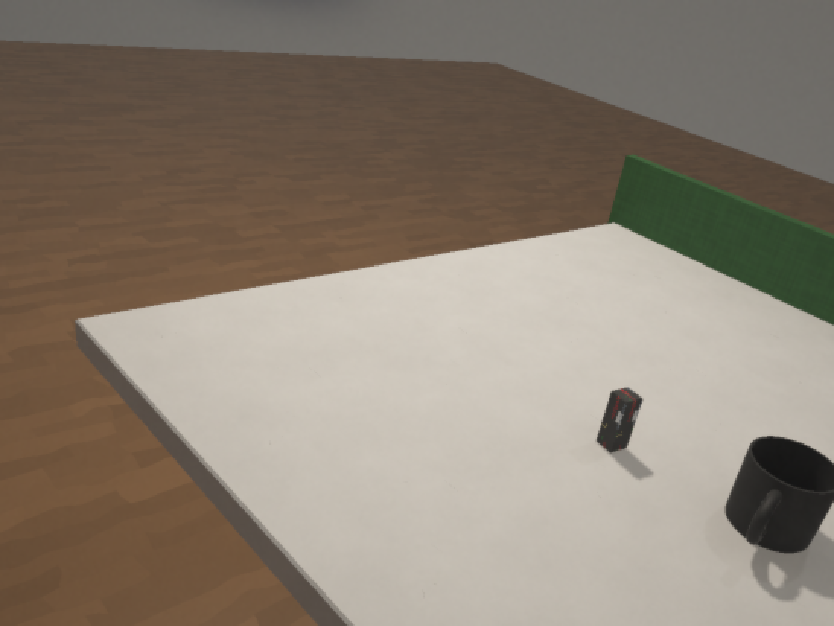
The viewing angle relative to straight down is 64 degrees.
